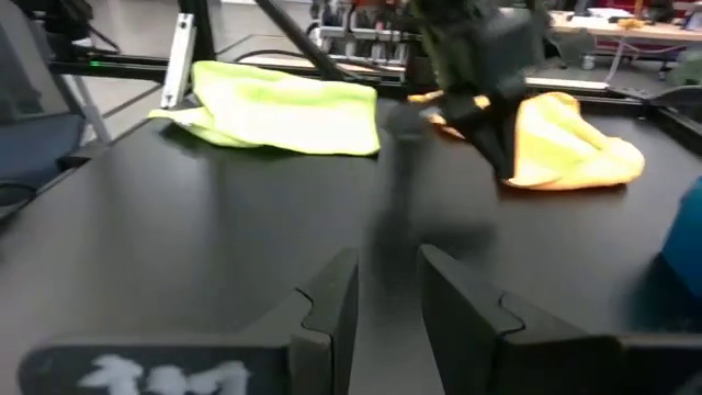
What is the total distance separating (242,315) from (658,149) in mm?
539

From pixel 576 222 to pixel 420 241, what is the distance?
0.153m

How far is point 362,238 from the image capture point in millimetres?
292

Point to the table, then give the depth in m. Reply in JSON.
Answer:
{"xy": [386, 288], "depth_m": 0.250}

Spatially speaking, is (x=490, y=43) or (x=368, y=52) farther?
(x=368, y=52)

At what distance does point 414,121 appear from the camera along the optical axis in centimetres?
29.3

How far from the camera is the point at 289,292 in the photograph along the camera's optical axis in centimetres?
24.3

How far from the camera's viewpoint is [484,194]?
35.3 centimetres

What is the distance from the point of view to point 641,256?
0.287m

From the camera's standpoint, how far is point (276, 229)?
0.296m

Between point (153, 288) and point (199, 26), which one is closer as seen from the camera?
point (153, 288)

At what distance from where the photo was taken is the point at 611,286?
0.259 metres

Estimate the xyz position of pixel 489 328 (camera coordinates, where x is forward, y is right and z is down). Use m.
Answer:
(0.061, 0.024, 0.022)

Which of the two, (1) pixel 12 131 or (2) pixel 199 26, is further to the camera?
(1) pixel 12 131

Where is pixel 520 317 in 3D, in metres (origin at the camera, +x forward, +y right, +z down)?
(0.062, 0.030, 0.021)

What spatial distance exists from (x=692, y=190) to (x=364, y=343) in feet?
0.881

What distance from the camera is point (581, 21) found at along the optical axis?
183.8cm

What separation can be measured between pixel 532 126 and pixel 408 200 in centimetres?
20.6
